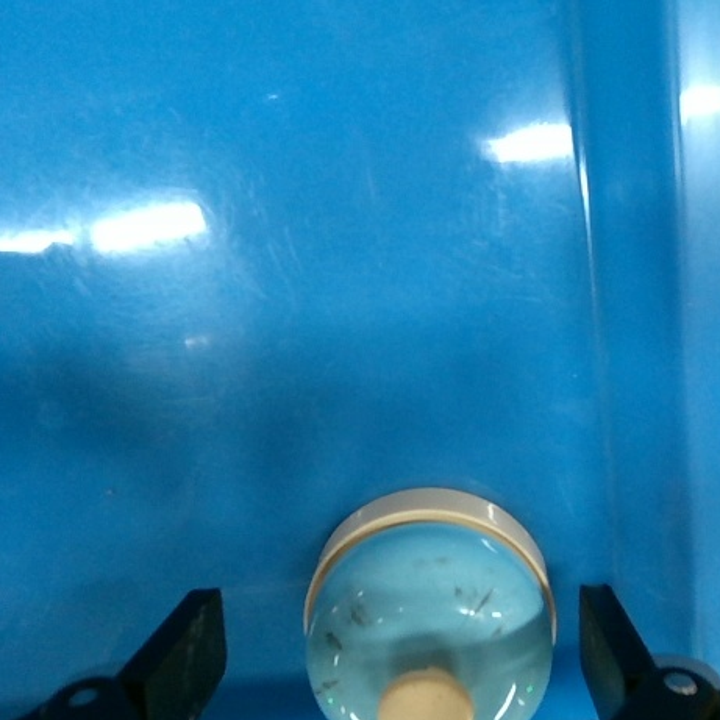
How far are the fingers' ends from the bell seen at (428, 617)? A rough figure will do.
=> roughly 4 cm
